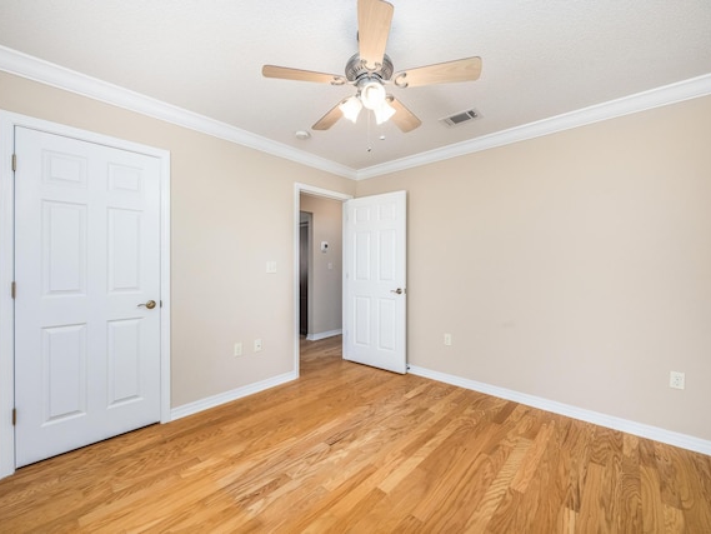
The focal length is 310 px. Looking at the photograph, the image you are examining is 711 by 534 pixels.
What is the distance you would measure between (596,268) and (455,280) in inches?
45.4

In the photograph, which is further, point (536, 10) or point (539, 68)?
point (539, 68)

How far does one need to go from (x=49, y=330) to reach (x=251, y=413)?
1.50 meters

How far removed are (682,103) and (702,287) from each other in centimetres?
125

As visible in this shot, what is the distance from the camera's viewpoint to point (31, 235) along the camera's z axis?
1839 mm

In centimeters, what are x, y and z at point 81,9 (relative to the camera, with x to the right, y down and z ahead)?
(-132, -124, 146)

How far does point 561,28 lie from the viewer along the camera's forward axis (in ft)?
5.37

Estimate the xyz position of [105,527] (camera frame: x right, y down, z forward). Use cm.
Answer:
(-118, 123, 144)

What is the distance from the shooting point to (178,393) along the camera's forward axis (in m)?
2.48

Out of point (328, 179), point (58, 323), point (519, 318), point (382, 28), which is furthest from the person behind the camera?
point (328, 179)

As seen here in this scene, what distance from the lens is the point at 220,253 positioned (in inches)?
108

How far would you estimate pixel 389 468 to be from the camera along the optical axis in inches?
75.4

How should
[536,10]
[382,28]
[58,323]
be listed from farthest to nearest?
[58,323] → [536,10] → [382,28]

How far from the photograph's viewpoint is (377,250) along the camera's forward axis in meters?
3.72

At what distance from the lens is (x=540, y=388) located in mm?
2761

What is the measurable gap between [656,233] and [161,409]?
3.89 metres

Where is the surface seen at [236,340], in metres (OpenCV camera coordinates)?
(-1.11, 0.68, 2.87)

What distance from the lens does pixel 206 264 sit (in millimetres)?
2663

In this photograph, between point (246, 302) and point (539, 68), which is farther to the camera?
point (246, 302)

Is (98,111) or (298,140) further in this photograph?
(298,140)

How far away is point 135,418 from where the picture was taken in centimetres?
226

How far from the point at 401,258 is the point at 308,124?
1692 mm

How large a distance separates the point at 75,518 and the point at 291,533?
1.07m
